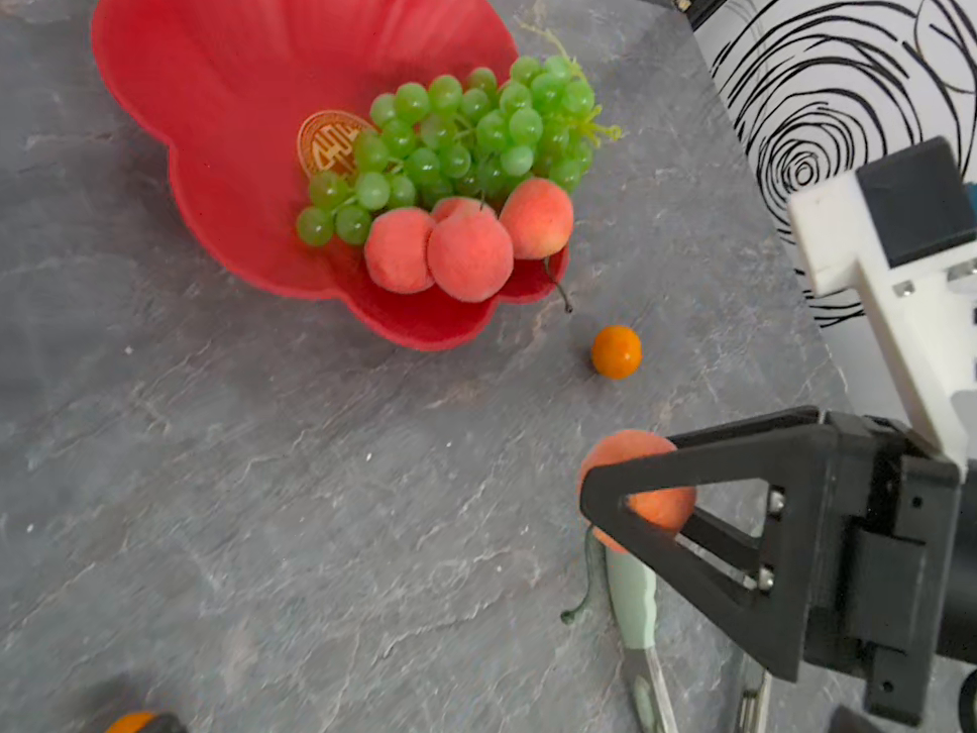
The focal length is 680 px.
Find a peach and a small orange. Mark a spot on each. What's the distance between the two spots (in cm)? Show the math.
Peach: pixel (472, 260), depth ≈ 33.3 cm
Small orange: pixel (614, 353), depth ≈ 43.0 cm
Offset in the image plane ≈ 9.4 cm
Depth offset = 43.0 - 33.3 = 9.7 cm
Total distance = √(offset in the image plane² + depth offset²) = √(9.4² + 9.7²) = 13.5 cm
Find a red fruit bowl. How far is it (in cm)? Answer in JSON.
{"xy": [285, 12], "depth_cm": 38.2}
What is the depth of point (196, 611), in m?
0.271
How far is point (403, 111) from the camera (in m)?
0.369
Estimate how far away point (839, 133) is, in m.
0.664
